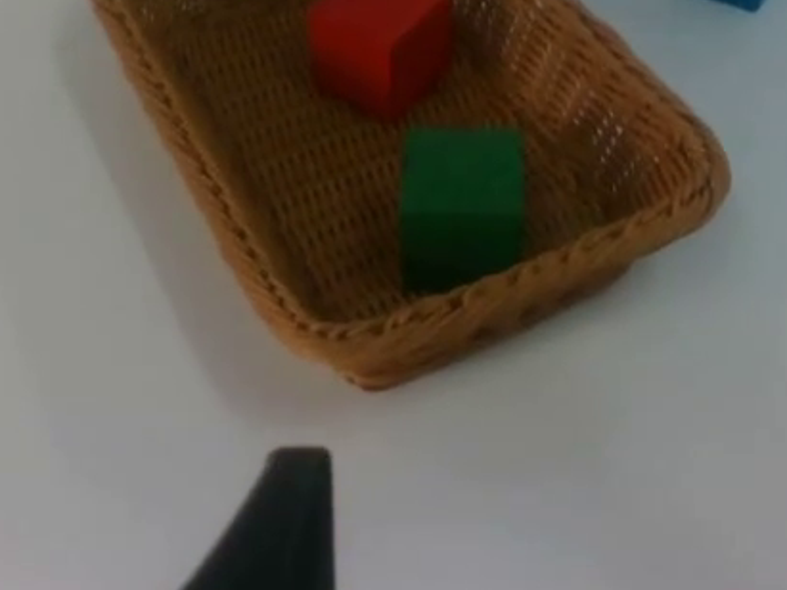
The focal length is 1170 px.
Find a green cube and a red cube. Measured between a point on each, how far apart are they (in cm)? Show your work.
Green cube: pixel (464, 173), depth ~ 46.2 cm
Red cube: pixel (383, 23), depth ~ 53.0 cm
Offset across the image ~ 7.6 cm
Depth offset = 53.0 - 46.2 = 6.8 cm
Total distance = sqrt(offset across the image**2 + depth offset**2) = sqrt(7.6**2 + 6.8**2) = 10.2 cm
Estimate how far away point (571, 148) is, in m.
0.533
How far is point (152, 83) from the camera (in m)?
0.507
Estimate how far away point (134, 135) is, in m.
0.575
